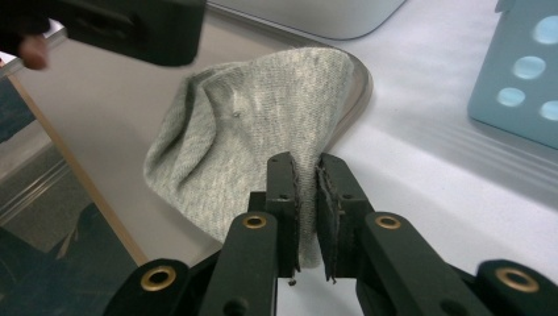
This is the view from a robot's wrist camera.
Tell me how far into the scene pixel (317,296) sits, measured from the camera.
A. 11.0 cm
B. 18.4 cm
A. 11.0 cm
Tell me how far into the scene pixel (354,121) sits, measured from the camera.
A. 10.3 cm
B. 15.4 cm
B. 15.4 cm
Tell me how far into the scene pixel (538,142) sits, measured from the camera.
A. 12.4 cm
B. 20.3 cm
A. 12.4 cm
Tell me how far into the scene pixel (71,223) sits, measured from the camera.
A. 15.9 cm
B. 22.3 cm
A. 15.9 cm
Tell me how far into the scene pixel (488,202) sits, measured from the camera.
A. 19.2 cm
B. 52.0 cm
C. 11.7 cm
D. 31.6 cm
C. 11.7 cm
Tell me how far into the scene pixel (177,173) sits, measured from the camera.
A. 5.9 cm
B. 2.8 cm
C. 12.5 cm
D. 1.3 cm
C. 12.5 cm
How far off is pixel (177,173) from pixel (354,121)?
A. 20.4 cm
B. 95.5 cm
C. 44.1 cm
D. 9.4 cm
D. 9.4 cm
